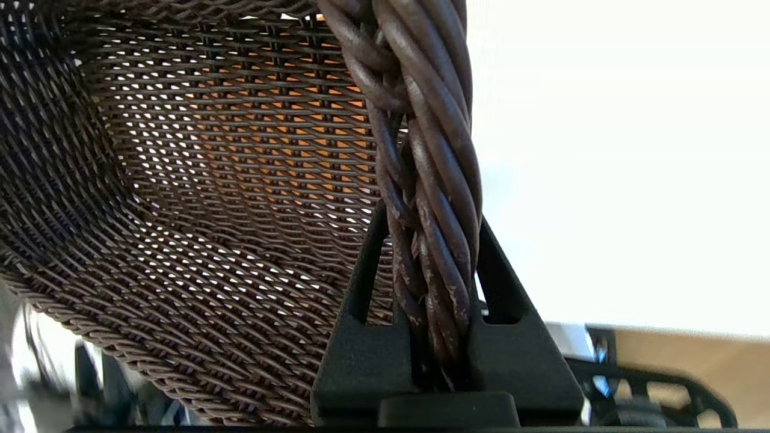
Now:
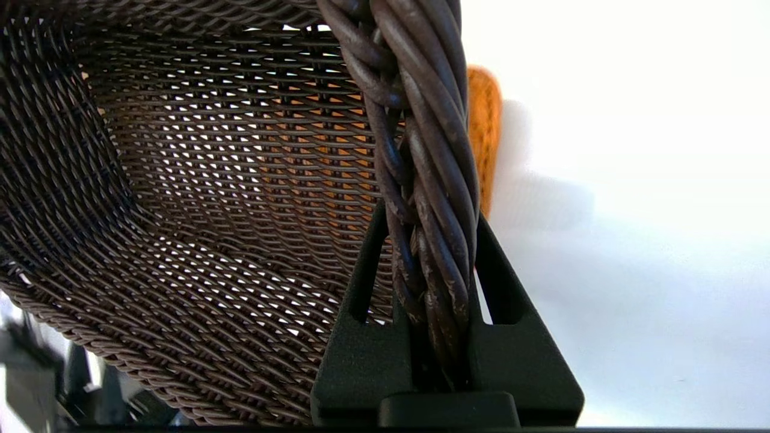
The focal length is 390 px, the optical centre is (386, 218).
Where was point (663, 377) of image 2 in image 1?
[561, 244]
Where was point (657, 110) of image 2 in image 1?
[509, 30]
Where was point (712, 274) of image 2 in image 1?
[576, 149]
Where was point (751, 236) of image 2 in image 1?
[594, 111]
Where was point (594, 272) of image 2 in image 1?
[494, 174]
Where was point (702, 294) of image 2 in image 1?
[573, 167]
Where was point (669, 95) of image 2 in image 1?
[515, 17]
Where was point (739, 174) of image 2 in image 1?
[576, 64]
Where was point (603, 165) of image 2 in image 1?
[481, 85]
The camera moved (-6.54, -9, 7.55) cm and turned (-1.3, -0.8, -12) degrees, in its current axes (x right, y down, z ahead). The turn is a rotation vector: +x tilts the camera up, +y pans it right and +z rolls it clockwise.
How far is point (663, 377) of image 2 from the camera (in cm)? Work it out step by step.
In image 1: (561, 244)
Lens distortion: small
Corrected for the turn = (561, 244) rotated by (1.3, 0.8, 12) degrees = (559, 272)
Disparity in y = 272 - 377 = -105 px
Pixels from centre = 272 - 218 = 54 px
Depth = (focal length * move down - pixels from centre * move ahead) / disparity = (390 * (-9) - 54 * 7.55) / (-105) = (-3510 - 407.7) / (-105) = -3917.7 / (-105) = 37.3 cm
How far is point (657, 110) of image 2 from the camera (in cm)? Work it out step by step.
In image 1: (509, 30)
Lens distortion: small
Corrected for the turn = (509, 30) rotated by (1.3, 0.8, 12) degrees = (554, 49)
Disparity in x = 554 - 657 = -103 px
Pixels from centre = 554 - 386 = 168 px
Depth = (focal length * move right - pixels from centre * move ahead) / disparity = (390 * (-6.54) - 168 * 7.55) / (-103) = (-2550.6 - 1268.4) / (-103) = -3819 / (-103) = 37.1 cm
